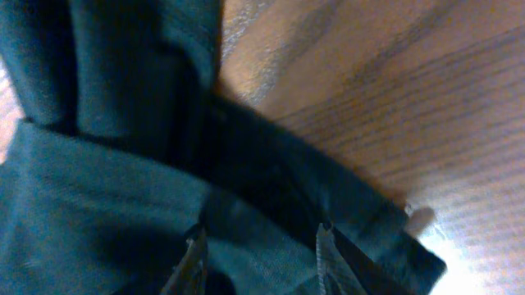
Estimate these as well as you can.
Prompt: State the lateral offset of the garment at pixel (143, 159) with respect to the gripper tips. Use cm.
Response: 5.0 cm left

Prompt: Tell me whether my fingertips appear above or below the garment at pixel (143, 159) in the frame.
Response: below

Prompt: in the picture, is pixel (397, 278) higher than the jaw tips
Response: no

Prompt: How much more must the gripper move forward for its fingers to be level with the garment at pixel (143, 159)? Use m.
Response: about 0.028 m

